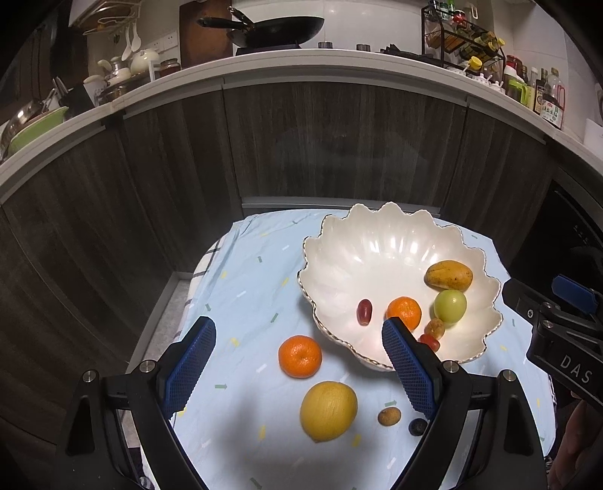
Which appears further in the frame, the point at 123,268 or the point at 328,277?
the point at 123,268

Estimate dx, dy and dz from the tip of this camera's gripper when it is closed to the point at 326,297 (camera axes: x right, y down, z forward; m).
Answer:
(0.035, 0.018, 0.163)

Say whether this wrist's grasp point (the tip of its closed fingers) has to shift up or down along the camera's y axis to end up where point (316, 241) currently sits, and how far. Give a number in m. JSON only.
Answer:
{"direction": "up", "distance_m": 0.056}

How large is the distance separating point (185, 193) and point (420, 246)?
0.64m

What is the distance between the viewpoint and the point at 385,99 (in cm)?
40.6

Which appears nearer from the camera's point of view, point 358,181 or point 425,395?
point 425,395

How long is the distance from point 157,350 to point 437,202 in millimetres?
1079

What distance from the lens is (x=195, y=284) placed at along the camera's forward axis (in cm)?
34.2

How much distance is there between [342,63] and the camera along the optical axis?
1.137ft

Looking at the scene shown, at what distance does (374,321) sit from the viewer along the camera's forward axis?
283 mm

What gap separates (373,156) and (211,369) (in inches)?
21.56

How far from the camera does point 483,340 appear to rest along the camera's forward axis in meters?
0.19

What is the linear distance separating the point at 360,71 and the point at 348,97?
0.07 meters

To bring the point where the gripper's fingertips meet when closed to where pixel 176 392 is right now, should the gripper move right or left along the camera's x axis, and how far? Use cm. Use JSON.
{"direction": "left", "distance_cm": 4.3}

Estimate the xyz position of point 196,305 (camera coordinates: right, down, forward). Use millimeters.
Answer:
(-145, 70, 302)

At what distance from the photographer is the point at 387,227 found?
36.9 cm

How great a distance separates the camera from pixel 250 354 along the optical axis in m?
0.26

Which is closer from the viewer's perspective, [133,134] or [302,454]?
[302,454]

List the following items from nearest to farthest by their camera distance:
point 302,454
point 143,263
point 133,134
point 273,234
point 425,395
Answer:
point 425,395 < point 302,454 < point 273,234 < point 133,134 < point 143,263

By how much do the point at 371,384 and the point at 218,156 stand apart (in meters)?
0.59

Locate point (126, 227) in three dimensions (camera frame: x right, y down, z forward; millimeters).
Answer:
(-562, -96, 597)

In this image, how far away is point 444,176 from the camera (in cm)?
51.0

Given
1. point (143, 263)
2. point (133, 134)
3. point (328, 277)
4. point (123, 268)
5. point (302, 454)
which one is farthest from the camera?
point (143, 263)

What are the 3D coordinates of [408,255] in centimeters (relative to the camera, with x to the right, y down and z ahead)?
(18.4, -0.2, 35.9)

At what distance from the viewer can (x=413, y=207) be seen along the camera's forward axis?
58.7cm

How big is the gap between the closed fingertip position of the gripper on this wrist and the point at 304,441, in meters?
0.16

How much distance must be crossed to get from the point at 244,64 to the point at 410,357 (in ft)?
1.82
